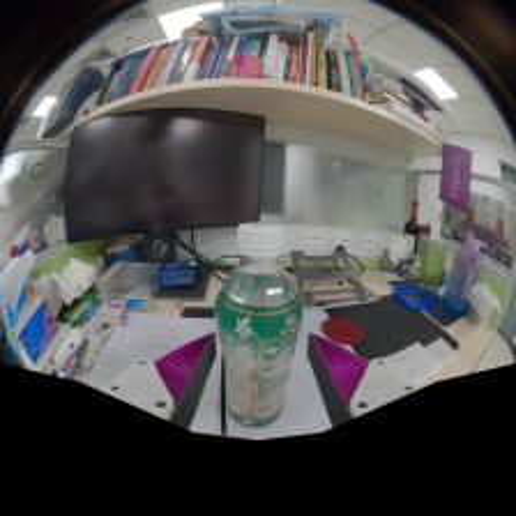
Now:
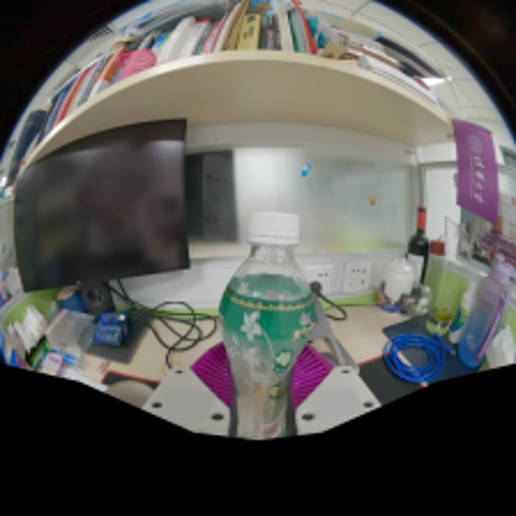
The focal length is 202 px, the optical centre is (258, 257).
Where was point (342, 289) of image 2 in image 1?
[358, 253]
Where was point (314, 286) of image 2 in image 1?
[339, 247]
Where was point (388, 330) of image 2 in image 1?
[392, 282]
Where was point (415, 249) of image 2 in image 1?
[409, 230]
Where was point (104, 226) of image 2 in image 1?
[195, 185]
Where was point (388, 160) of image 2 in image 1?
[392, 165]
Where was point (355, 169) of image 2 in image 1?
[370, 170]
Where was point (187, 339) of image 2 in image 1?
hidden
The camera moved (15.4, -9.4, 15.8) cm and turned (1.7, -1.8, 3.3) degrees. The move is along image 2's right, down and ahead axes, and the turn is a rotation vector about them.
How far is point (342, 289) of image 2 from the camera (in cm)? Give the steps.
Same point in image 1: (358, 253)
Lens distortion: too large to triangulate
Depth by eye ~ 48.4 cm
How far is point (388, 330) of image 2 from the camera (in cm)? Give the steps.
Same point in image 1: (392, 282)
Lens distortion: too large to triangulate
Depth by eye ~ 37.2 cm
